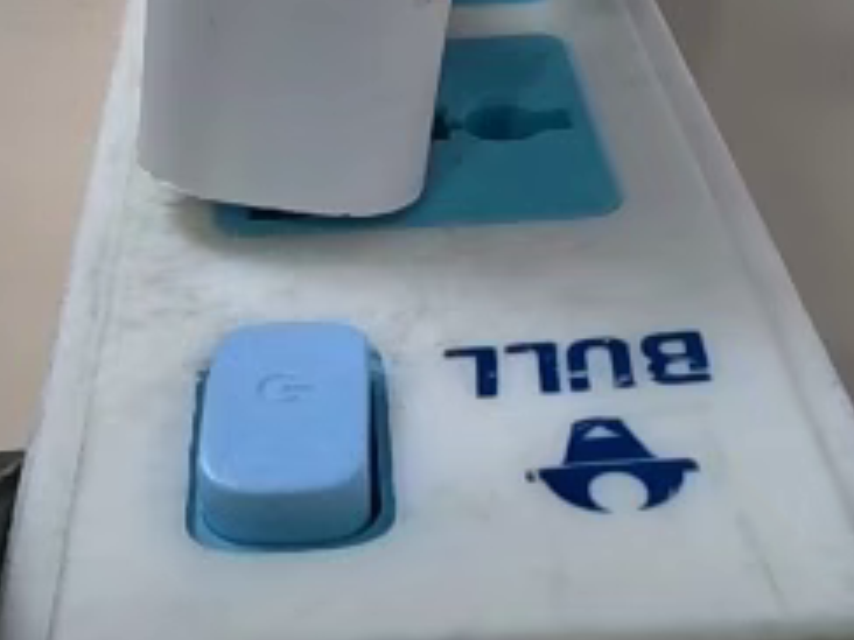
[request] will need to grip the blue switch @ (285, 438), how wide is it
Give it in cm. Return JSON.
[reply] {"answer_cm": 1.0}
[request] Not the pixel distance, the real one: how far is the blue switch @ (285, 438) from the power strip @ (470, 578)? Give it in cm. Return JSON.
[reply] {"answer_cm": 1.3}
